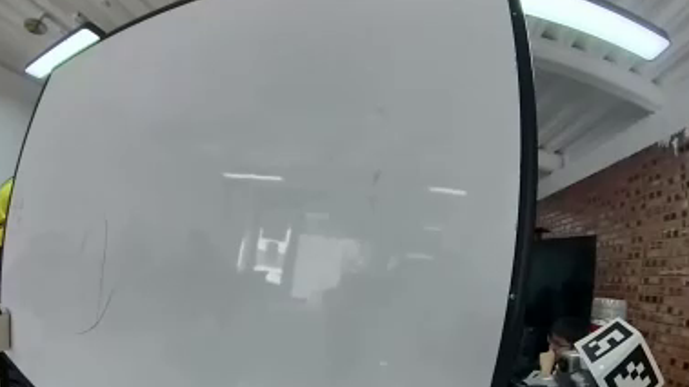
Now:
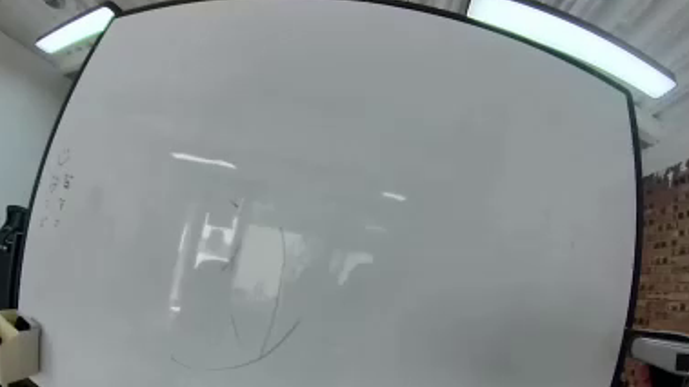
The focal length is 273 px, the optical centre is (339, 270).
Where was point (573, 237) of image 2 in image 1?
hidden
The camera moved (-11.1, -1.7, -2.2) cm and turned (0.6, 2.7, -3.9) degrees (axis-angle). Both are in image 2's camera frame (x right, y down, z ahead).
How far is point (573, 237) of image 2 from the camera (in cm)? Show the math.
Match in image 1: hidden, so can't triangulate
Estimated depth ≈ 31.3 cm
